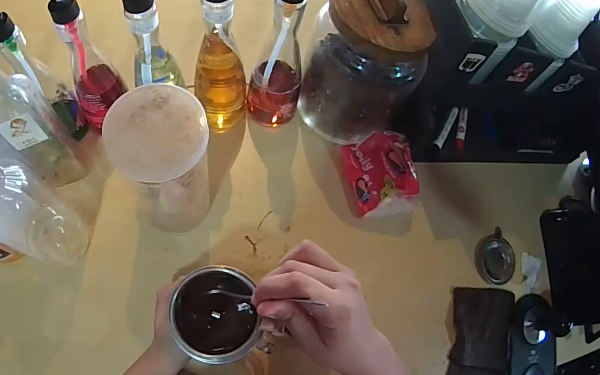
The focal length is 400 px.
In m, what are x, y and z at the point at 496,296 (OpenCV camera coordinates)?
(0.309, 0.155, 0.551)

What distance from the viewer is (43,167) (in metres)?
0.501

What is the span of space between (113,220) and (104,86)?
17.6 cm

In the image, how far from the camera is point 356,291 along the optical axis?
29.1cm

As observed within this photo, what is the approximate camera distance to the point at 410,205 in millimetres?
562

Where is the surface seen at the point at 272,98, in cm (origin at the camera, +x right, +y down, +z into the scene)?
(-3.3, -11.6, 52.1)

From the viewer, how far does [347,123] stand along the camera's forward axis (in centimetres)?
53.9

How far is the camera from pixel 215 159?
54.4 centimetres

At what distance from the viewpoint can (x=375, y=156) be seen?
550 millimetres

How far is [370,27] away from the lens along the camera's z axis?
40.1 cm

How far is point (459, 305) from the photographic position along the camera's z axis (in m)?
0.538

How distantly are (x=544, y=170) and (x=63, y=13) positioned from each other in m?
0.823

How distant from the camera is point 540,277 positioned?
579mm

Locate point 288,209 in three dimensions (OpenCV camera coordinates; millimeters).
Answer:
(-15, 29, 538)
